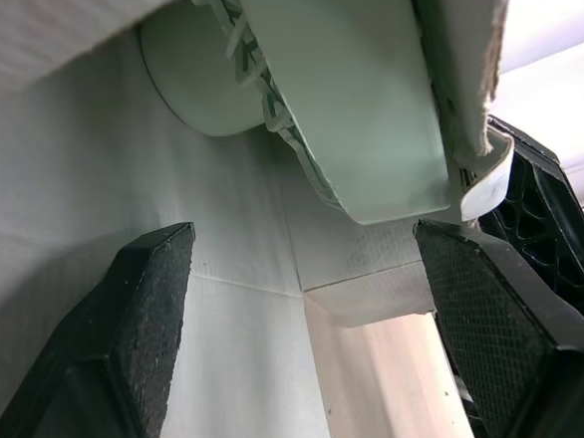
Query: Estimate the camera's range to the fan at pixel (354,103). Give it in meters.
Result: 0.063 m
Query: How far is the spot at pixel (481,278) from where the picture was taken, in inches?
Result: 2.8 in
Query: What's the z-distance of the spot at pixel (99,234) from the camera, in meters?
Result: 0.080 m
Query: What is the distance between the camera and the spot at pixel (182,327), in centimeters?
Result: 9.5 cm
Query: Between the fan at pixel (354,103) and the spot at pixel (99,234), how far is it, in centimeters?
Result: 5.7 cm
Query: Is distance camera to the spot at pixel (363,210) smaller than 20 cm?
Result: Yes
